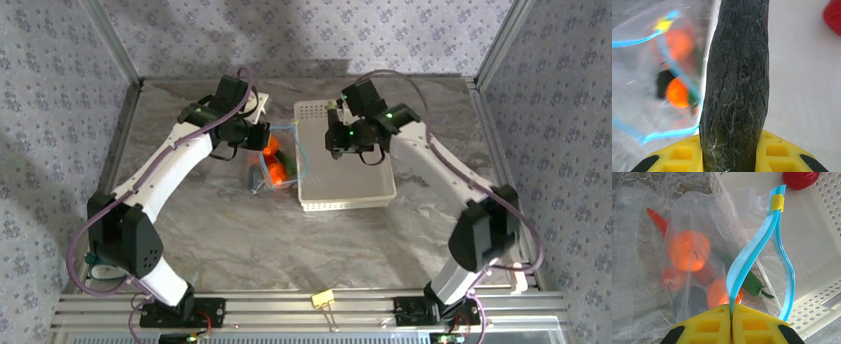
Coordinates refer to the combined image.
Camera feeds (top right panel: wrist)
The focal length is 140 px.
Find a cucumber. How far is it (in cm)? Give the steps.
Location: (735, 78)
Edge pixels: (706, 82), (768, 90)
Size in pixels = √((768 − 706)² + (90 − 82)²) = 63 px
Actual size ≈ 2.8 cm
Depth = focal length × actual size / size in pixels = 140 × 2.8 / 63 = 6.2 cm
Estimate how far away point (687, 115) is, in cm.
33.2
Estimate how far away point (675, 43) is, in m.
0.354
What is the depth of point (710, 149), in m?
0.060
